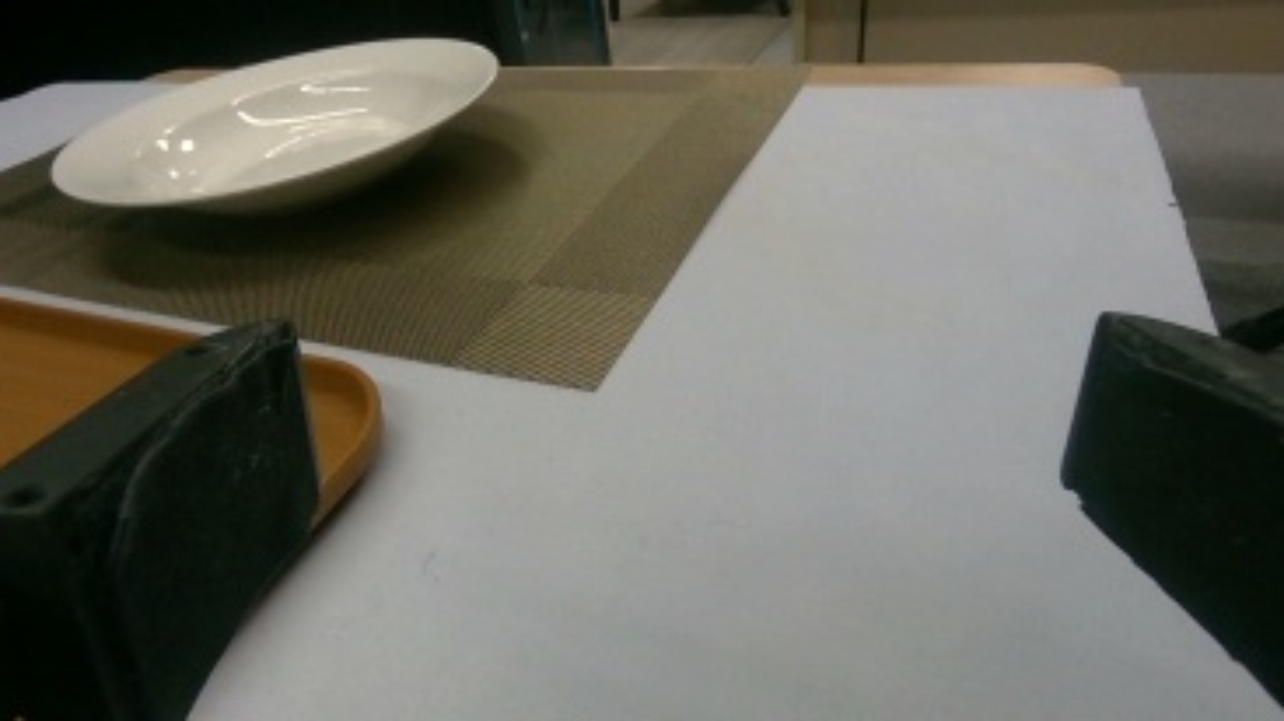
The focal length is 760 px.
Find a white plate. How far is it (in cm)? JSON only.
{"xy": [257, 141], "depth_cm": 42.2}
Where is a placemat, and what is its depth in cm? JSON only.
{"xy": [491, 267], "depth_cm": 29.5}
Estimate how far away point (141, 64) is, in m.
0.999
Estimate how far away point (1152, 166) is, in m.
0.292
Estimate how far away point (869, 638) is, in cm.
15.0
